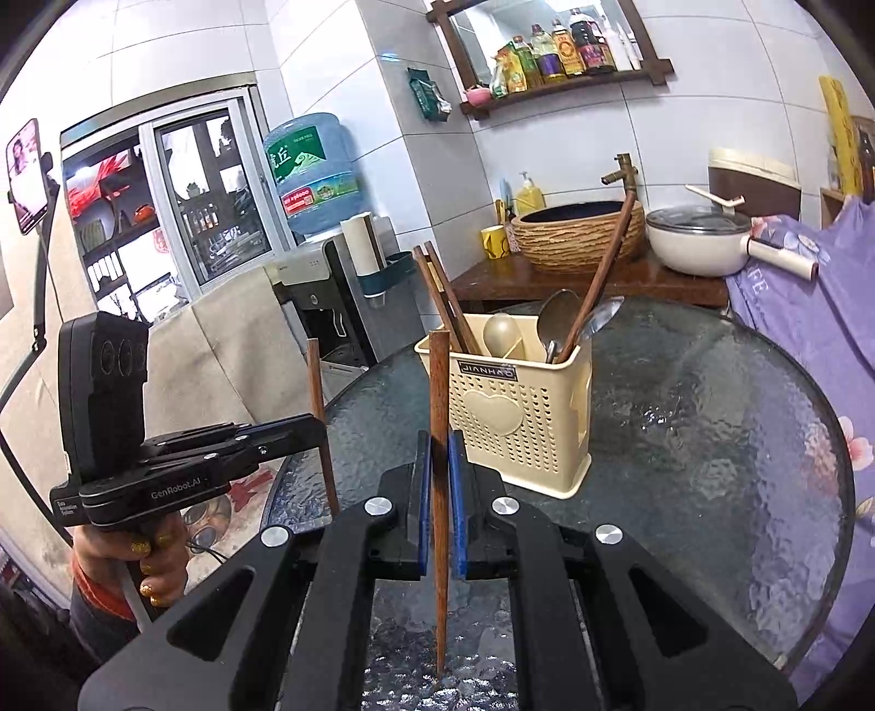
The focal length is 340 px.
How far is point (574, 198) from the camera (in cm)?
103.0
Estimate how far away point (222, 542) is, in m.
0.45
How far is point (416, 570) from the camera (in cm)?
6.5
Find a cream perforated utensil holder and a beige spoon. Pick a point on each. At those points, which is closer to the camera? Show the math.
Cream perforated utensil holder: at (519, 415), depth ≈ 26.1 cm
Beige spoon: at (500, 331), depth ≈ 30.4 cm
Comparison: 26.1 < 30.4
Closer: cream perforated utensil holder
